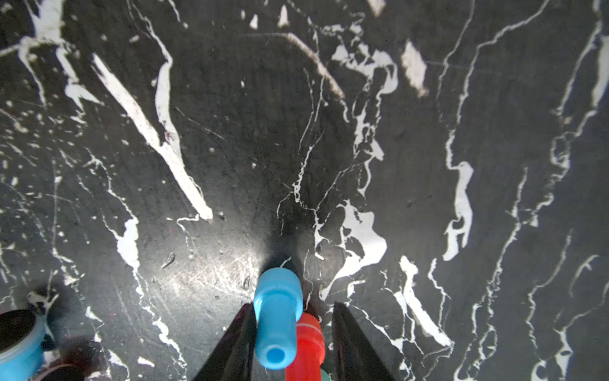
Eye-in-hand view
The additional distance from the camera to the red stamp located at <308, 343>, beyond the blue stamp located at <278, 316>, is 20 millimeters.
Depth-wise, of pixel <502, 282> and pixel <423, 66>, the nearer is pixel <423, 66>.
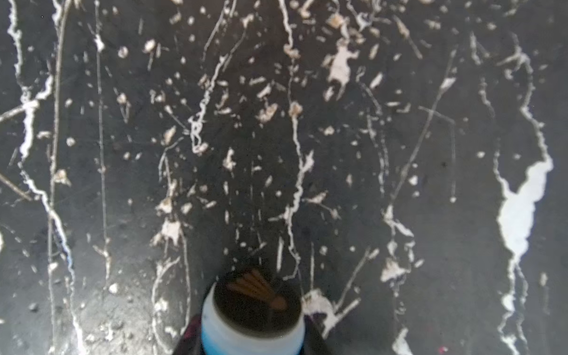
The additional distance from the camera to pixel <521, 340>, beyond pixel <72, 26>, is 31 millimeters.
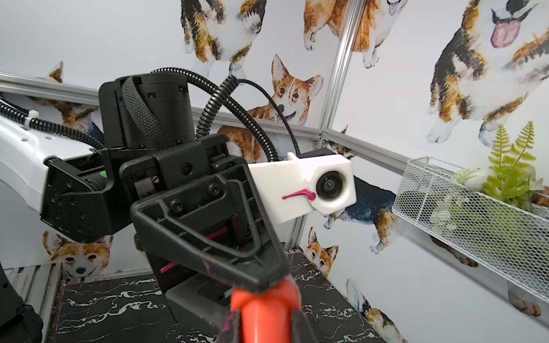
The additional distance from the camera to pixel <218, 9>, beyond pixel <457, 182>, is 171 millimeters.
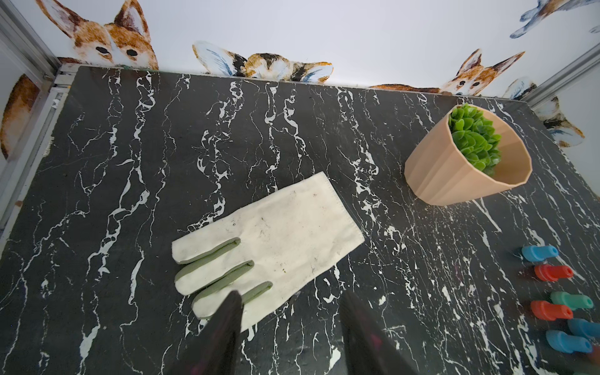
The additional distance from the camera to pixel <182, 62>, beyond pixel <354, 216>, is 70 millimeters.
